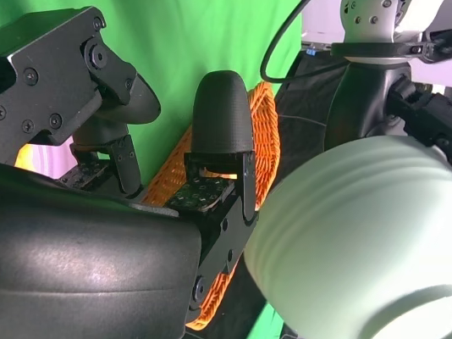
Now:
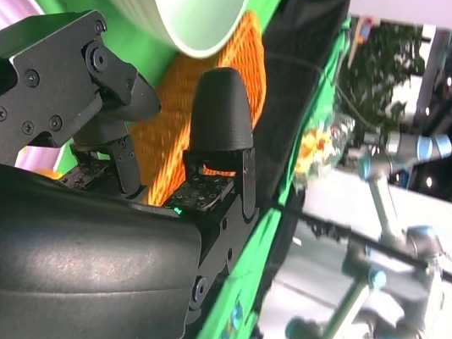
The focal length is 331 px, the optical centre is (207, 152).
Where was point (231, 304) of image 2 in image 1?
out of view
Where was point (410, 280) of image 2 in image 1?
out of view
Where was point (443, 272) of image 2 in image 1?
out of view
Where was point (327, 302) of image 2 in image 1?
out of view
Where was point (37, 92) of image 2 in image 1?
on the gripper
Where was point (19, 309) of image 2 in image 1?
on the gripper
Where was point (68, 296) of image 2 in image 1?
on the gripper
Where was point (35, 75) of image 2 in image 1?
on the gripper
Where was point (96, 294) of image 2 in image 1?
on the gripper
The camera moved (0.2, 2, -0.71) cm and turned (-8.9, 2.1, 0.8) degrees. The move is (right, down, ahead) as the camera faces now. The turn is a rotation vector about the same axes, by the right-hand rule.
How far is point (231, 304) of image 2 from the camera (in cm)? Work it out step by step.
Same point in image 1: out of view, so can't triangulate
Depth ~ 81.6 cm
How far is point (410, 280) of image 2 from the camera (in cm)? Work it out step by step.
Same point in image 1: out of view, so can't triangulate
Depth ~ 140.0 cm
